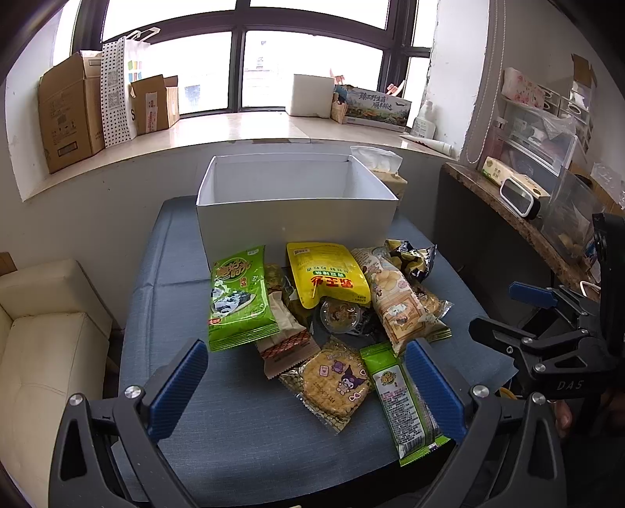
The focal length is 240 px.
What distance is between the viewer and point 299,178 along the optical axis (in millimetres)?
479

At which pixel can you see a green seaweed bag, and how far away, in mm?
[238,301], 260 mm

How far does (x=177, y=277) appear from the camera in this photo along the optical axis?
33.7cm

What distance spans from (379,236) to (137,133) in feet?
2.821

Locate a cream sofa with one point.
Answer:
(43,344)

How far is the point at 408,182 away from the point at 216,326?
70.0cm

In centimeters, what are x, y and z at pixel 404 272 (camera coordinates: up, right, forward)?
(-0.3, 15.1, 35.8)

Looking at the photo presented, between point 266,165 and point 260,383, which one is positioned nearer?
point 260,383

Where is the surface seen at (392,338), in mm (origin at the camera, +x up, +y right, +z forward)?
(-74, 91, 243)

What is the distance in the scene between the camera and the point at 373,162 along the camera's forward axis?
0.512 m

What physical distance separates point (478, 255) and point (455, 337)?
1.158 meters

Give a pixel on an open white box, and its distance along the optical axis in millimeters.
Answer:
(294, 218), 317 millimeters

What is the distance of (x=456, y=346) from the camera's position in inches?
11.66

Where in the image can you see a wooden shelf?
(518, 221)

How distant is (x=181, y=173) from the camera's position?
48.3 cm

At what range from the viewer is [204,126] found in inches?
24.00

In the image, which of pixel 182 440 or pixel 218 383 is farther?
pixel 218 383

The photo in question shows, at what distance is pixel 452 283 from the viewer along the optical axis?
393 millimetres

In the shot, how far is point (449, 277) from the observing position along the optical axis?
40.4 cm

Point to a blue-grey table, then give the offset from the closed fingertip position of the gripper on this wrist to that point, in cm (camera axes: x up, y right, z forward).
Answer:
(241, 426), offset (-12.7, -6.9, 7.5)

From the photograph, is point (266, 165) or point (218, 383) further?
point (266, 165)

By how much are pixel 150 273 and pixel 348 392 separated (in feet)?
1.128

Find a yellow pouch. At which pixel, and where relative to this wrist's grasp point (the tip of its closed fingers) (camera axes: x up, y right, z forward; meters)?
(326, 273), offset (0.032, 0.020, 0.142)
